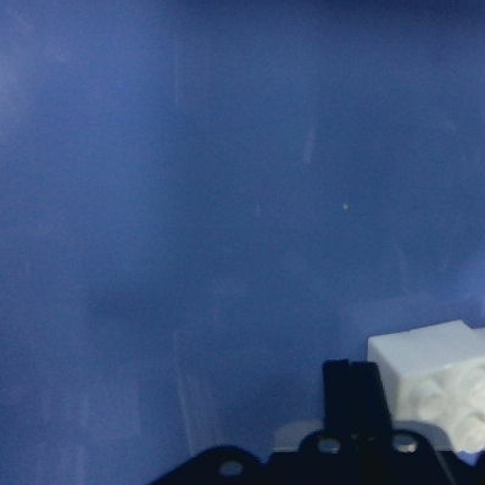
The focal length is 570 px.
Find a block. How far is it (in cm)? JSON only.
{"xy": [439, 369], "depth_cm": 15.3}
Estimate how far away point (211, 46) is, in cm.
12.7
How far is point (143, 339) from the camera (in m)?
0.143
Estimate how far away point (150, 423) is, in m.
0.152
